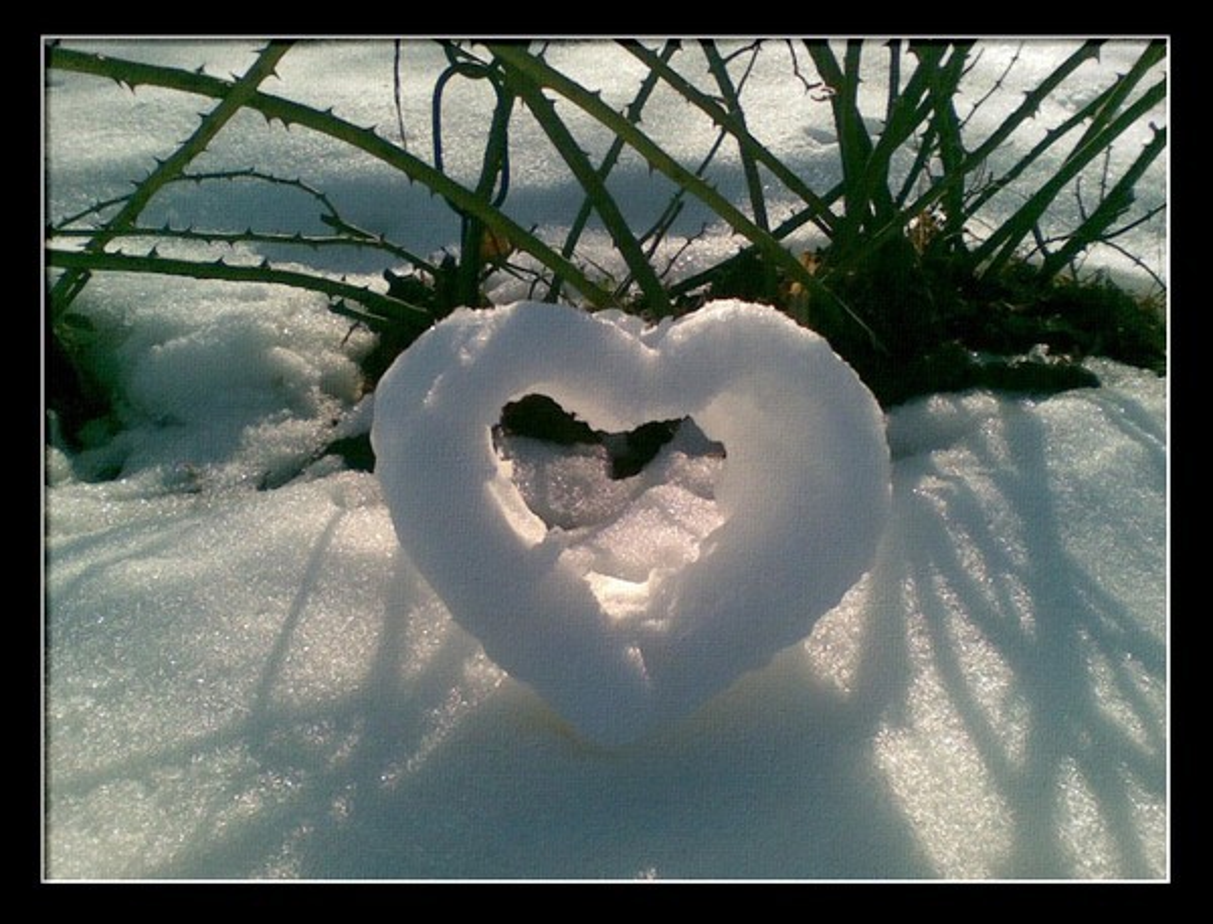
Width across the heart-shaped snow sculpture at (623,387), please. Use cm.

~25.2 cm

Report the point-to-point distance between the heart-shaped snow sculpture at (623,387) and the plant stem at (338,132). Use cm.

~27.9 cm

